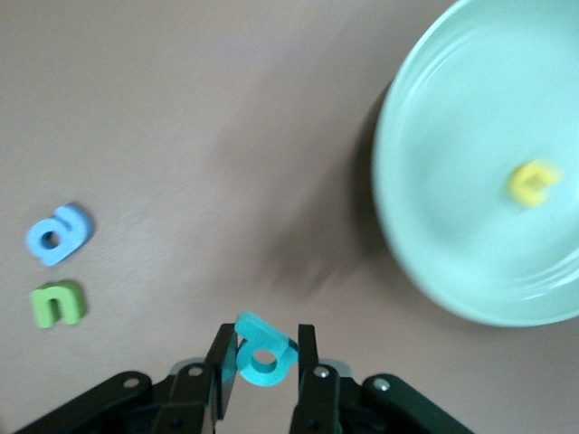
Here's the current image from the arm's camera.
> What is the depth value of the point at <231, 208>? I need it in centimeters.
21.1 cm
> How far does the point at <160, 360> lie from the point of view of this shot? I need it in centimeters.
22.0 cm
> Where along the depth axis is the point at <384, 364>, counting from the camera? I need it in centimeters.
23.5 cm
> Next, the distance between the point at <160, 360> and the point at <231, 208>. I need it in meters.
0.107 m
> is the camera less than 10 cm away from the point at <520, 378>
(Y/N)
N
